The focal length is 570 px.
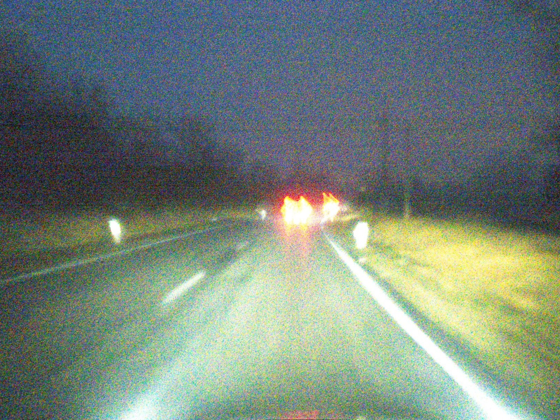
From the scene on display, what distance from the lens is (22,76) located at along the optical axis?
90.0 ft

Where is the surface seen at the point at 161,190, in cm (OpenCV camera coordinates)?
(-898, -142, 4307)

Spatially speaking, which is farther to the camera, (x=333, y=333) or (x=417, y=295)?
(x=417, y=295)

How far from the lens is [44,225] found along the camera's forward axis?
79.3ft

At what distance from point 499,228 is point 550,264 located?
8.77 meters

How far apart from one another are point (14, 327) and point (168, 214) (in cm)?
3681

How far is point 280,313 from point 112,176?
28291mm

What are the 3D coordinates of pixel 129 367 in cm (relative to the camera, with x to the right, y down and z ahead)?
(-145, 145, 553)

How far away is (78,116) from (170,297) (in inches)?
1172

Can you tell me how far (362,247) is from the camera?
21670 mm

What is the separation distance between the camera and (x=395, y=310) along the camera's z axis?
28.6 feet

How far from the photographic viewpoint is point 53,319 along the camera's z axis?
25.6 feet

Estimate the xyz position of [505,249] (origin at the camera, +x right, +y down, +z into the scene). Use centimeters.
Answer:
(569, 95, 1408)

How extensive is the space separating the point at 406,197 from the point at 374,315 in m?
25.8

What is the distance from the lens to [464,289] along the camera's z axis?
1072 cm

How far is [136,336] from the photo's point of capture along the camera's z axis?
22.5ft

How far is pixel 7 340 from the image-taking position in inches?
261

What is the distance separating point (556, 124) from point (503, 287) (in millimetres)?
24359

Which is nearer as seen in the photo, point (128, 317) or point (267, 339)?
point (267, 339)

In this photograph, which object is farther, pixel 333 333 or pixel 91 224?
pixel 91 224

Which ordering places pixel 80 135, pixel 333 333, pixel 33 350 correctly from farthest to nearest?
pixel 80 135
pixel 333 333
pixel 33 350

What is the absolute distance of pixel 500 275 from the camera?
465 inches

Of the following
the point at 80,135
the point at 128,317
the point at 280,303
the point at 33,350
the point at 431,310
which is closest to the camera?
the point at 33,350
